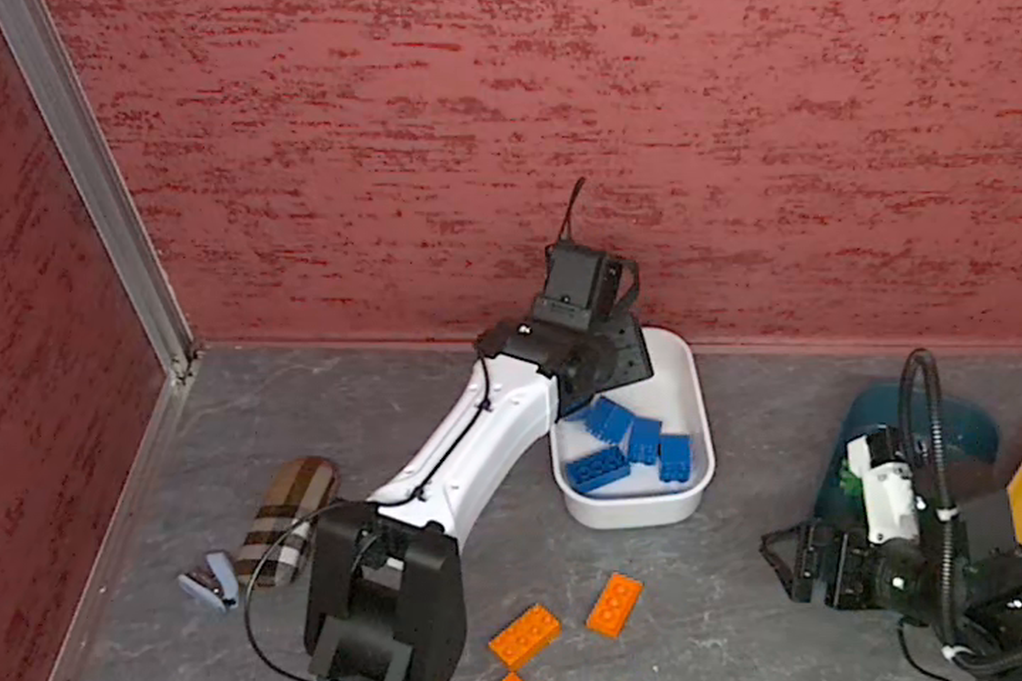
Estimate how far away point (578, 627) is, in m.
1.001
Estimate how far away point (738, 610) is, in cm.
102.0
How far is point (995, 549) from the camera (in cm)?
70.7
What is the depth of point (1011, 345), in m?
1.275
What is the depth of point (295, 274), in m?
1.195
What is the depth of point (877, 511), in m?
0.820
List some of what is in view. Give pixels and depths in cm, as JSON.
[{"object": "plaid brown cylinder", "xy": [308, 487], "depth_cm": 106.9}]
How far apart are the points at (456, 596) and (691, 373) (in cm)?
52.9
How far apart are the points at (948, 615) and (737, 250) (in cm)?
57.4
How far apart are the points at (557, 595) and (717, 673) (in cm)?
17.7
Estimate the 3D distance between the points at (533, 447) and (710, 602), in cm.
32.3
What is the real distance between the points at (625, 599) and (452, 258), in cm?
44.5
